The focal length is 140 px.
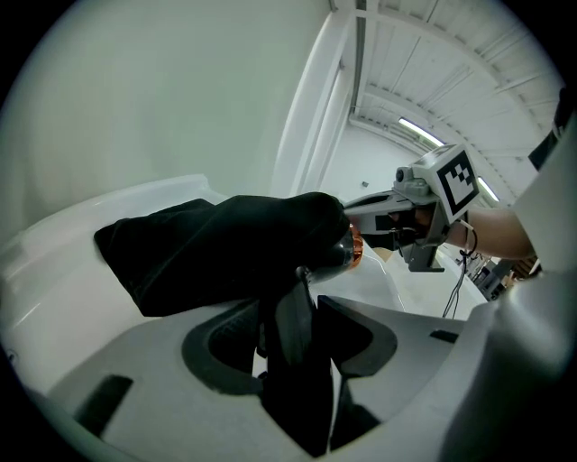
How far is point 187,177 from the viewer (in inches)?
11.15

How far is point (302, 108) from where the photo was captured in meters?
0.802

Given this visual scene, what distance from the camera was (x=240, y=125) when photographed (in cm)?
50.3

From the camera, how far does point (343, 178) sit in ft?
11.282

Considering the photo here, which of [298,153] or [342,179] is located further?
[342,179]

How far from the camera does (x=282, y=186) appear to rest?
1.082m

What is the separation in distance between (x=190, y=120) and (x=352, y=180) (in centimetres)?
386.8

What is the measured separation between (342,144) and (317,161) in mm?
2087

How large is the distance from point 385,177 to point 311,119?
11.235ft

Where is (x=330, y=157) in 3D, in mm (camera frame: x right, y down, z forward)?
(825, -1389, 2374)

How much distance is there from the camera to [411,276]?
1.798 m

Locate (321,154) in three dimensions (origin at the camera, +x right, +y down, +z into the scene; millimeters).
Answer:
(474, -1048, 1733)

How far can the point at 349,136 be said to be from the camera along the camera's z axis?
9.721 ft

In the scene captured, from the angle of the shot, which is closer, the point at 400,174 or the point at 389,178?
the point at 400,174

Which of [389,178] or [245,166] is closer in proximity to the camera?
[245,166]

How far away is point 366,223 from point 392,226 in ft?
0.107

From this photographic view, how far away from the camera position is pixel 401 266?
79.16 inches

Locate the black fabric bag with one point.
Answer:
[217, 248]
